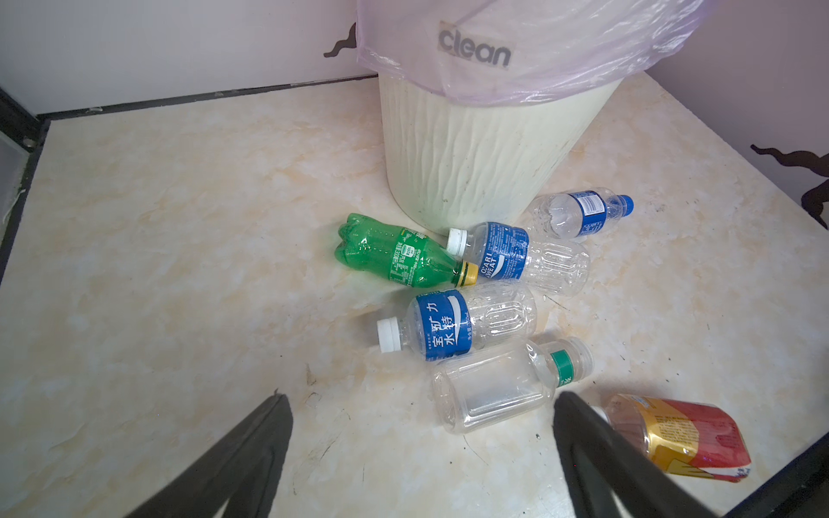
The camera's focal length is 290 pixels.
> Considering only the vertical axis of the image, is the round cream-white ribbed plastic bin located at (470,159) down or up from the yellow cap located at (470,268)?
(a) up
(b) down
(a)
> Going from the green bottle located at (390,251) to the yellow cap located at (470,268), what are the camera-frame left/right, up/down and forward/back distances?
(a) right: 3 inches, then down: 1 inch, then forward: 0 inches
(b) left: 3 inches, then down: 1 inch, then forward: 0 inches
(a)
